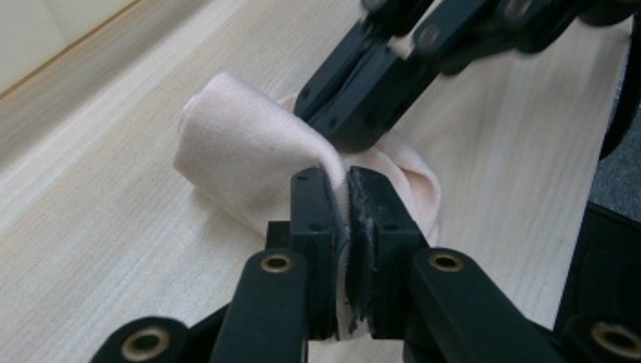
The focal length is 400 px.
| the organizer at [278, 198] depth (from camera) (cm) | Not in this picture |
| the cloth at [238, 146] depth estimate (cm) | 9.9 |
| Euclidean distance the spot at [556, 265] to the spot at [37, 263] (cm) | 19.7 |
